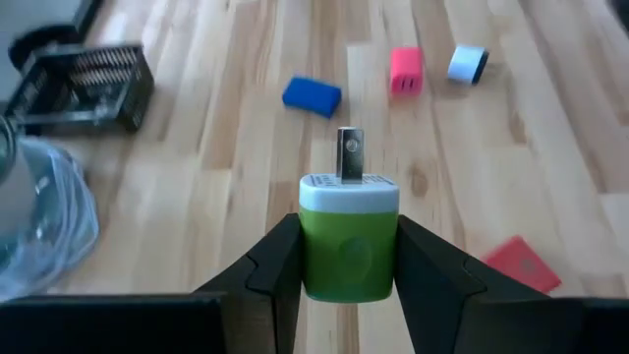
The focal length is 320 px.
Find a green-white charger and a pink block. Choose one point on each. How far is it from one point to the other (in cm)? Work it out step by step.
Green-white charger: at (348, 200), depth ≈ 8.5 cm
Pink block: at (405, 84), depth ≈ 34.8 cm
Offset in the image plane ≈ 14.2 cm
Depth offset = 34.8 - 8.5 = 26.3 cm
Total distance = sqrt(offset in the image plane^2 + depth offset^2) = sqrt(14.2^2 + 26.3^2) = 29.9 cm
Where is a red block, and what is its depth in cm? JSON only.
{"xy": [514, 260], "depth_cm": 24.6}
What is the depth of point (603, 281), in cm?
25.4
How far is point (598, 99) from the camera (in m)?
0.326
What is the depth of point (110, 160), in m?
0.380
